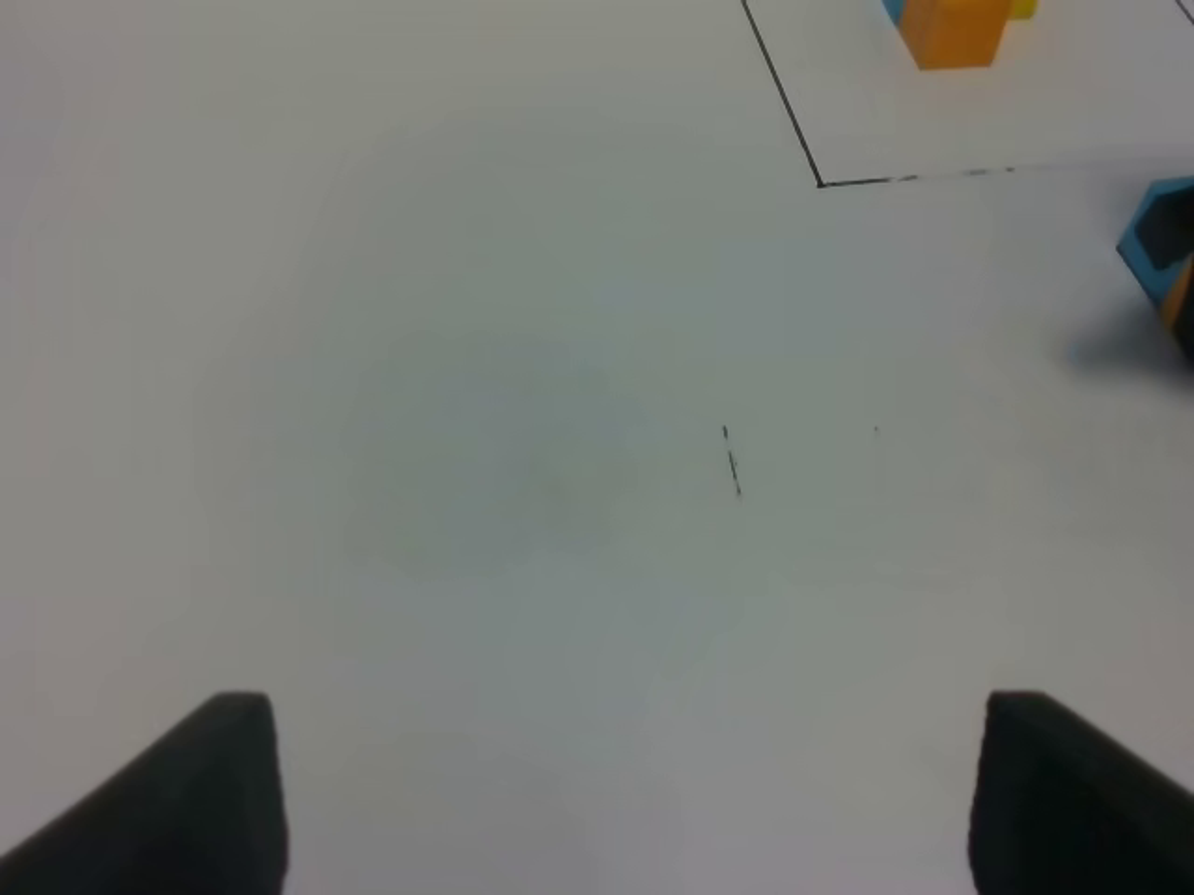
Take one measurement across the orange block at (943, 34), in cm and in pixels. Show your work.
Actual span: about 4.9 cm
Opposite edges: (903, 34), (1000, 34)
Span in the image = 1000 - 903 = 97 px
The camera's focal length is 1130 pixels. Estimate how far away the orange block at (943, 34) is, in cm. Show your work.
Depth = focal length * actual span / span in the image = 1130 * 4.9 / 97 = 57.1 cm
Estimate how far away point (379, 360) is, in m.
0.461
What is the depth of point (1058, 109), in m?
0.576
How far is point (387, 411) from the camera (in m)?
0.446
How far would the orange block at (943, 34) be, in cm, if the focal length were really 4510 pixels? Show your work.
Depth = focal length * actual span / span in the image = 4510 * 4.9 / 97 = 227.8 cm
